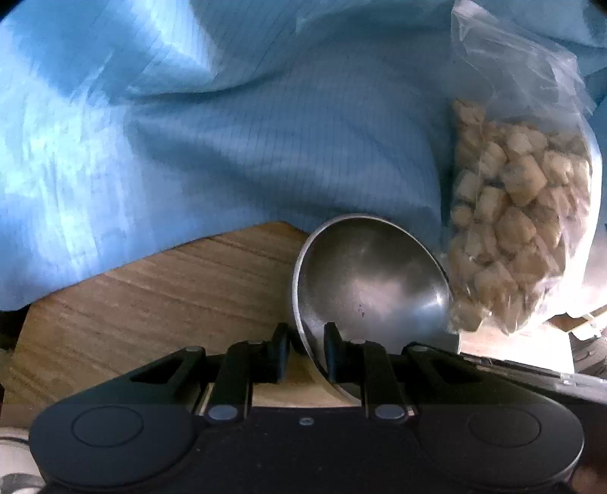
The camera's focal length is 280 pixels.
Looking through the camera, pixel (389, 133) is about 17 centimetres away.
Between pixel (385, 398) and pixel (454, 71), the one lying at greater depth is pixel (454, 71).
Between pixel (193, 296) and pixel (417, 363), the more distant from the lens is pixel (193, 296).
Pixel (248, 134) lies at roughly 16 centimetres from the camera.
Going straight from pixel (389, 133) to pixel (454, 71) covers 7 centimetres.
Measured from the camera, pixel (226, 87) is 14 centimetres away.
